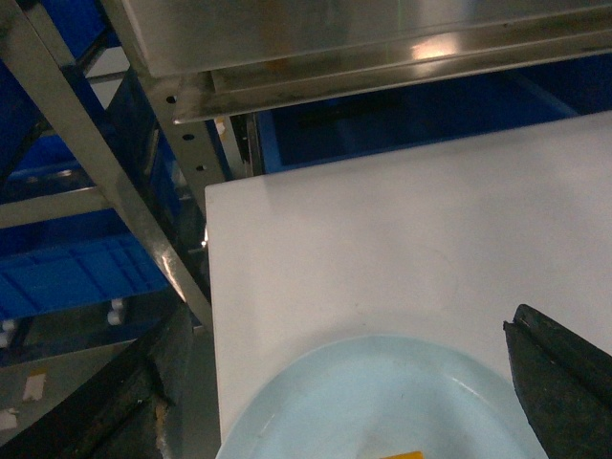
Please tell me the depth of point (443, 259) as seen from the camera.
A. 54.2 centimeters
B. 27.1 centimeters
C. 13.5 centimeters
B
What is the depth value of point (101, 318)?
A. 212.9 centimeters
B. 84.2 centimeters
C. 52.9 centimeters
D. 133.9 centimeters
B
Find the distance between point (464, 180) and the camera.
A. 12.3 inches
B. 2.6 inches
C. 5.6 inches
A
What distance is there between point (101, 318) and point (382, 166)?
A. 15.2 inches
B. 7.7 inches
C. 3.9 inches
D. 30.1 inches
D
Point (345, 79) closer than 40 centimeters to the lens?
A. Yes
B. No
A
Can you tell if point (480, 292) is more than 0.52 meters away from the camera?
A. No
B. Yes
A
